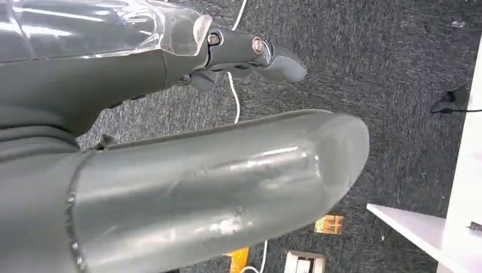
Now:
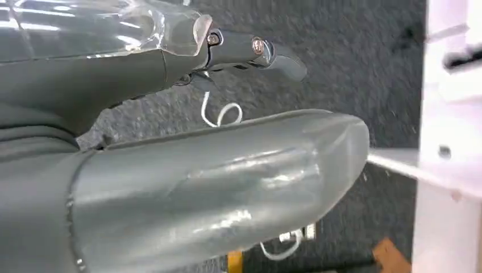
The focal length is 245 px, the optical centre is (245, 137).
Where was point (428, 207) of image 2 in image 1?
out of view
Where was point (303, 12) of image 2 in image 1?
[344, 59]
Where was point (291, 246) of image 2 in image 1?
out of view
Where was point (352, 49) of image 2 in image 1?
[389, 103]
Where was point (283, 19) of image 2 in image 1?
[324, 63]
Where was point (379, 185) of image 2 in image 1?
[396, 249]
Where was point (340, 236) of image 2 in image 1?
out of view
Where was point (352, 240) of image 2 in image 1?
out of view
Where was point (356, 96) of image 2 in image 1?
[385, 151]
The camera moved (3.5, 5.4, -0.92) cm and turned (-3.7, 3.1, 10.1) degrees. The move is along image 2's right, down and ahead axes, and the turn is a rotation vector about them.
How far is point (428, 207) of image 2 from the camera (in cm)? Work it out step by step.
In image 1: out of view, so can't triangulate
Depth ≈ 77.8 cm
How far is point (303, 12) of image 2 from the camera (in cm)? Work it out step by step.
In image 1: (344, 59)
Lens distortion: small
With the camera's turn undone = (344, 59) rotated by (3.7, -3.1, -10.1) degrees = (315, 28)
Disparity in y = 28 - 12 = 16 px
Pixels from centre = 28 - 137 = -109 px
Depth = (focal length * move down - pixels from centre * move ahead) / disparity = (245 * 5.4 - (-109) * (-0.92)) / 16 = (1323 - 100.28) / 16 = 1222.72 / 16 = 76.4 cm
